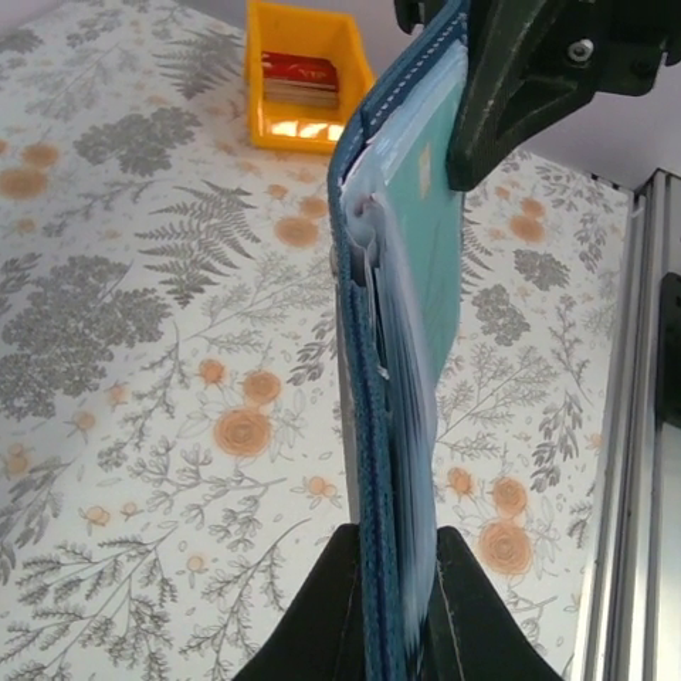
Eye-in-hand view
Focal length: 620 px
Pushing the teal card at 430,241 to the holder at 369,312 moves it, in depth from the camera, closer
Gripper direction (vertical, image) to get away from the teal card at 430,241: down.
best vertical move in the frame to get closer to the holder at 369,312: up
